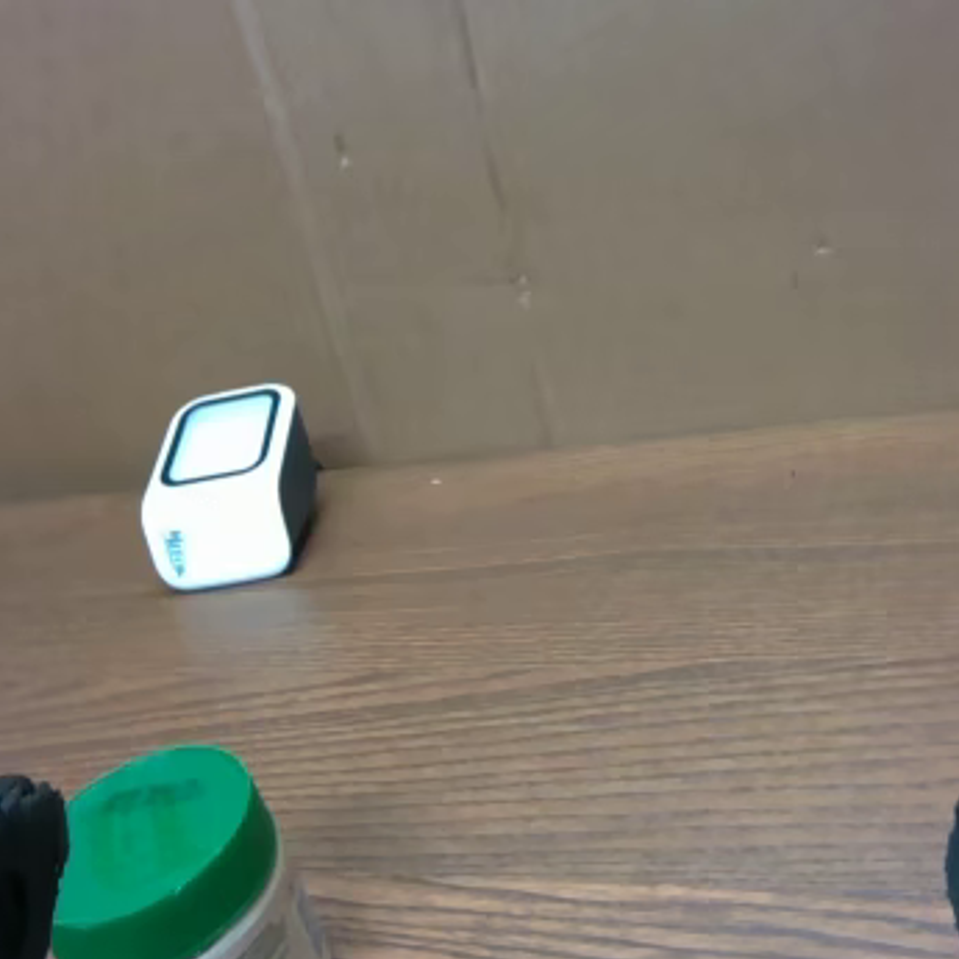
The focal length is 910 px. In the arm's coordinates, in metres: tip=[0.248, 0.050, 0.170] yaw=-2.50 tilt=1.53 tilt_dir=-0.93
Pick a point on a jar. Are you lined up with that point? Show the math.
Jar: pixel (187, 927)
Where the gripper would land if lowered vertically: below the image
Error right in the image ≈ -0.113 m
Error up in the image ≈ 0.089 m
Image right, in the arm's axes = (cos(yaw), sin(yaw)) = (cos(-2.50), sin(-2.50)) = (-0.801, -0.598)
Image up, in the arm's axes = (-sin(yaw), cos(yaw)) = (0.598, -0.801)
Move = error right × image right + error up × image up = -0.113 × (-0.801, -0.598) + 0.089 × (0.598, -0.801) = (0.144, -0.004) m
New position = tip + move = (0.248, 0.050) + (0.144, -0.004) = (0.392, 0.046) m
Length of the move = √(0.144² + (-0.004)²) = 0.144 m
Lined up (within 0.02 m)? 0.144 ≥ 0.02, so no
